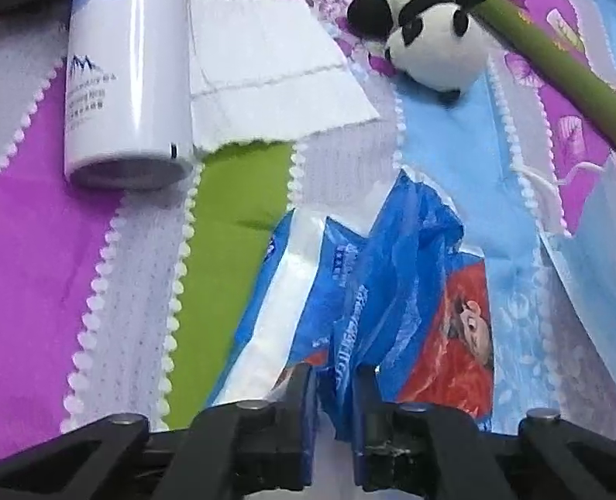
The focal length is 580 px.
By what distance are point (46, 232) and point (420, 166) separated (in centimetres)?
19.7

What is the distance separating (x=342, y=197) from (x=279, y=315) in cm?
13.3

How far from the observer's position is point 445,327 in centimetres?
17.2

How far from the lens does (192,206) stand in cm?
26.4

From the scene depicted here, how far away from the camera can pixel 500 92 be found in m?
0.377

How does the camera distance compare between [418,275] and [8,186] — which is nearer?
[418,275]

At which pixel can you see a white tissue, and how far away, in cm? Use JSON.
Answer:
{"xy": [267, 68], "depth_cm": 32.9}

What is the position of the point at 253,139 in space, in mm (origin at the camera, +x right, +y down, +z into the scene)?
(-28, -57, 297)

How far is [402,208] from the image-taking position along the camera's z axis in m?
0.181

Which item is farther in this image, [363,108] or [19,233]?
[363,108]

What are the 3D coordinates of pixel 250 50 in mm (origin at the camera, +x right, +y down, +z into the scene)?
(-35, -119, 332)

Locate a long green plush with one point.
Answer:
(492,14)

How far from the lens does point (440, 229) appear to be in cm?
18.4

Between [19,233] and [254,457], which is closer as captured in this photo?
[254,457]

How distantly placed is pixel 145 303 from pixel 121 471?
0.489 feet

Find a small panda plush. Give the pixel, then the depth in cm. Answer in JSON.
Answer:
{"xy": [434, 37], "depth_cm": 32.8}

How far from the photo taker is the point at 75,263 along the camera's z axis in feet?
0.744

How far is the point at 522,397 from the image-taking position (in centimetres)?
24.5

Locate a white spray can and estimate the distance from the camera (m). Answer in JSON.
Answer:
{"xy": [128, 14], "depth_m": 0.236}

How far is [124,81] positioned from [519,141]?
0.247 meters

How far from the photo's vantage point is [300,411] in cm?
10.7
